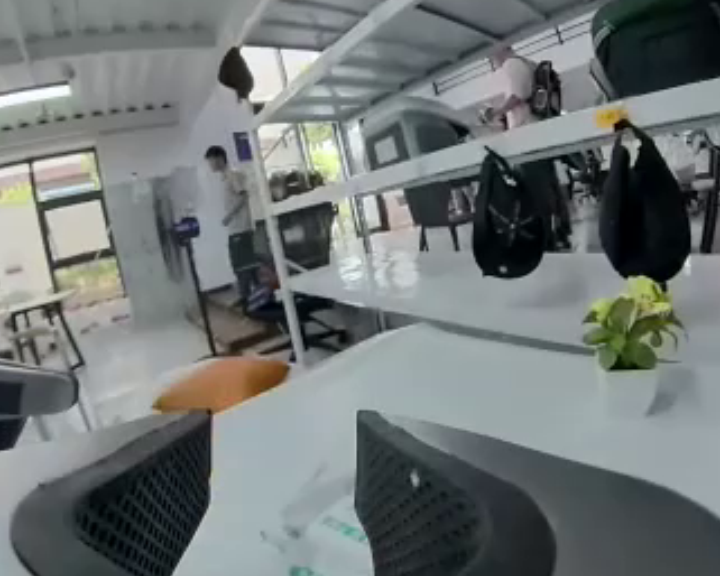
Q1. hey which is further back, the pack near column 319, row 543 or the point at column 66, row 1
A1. the point at column 66, row 1

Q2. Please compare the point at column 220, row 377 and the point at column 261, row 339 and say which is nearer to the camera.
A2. the point at column 220, row 377

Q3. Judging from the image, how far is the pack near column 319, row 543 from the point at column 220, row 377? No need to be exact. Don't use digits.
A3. one hundred sixteen centimetres

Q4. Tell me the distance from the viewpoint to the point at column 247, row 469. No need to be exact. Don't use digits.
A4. thirty-nine centimetres

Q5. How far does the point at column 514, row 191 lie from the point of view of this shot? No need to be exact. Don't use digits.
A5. sixty-four centimetres

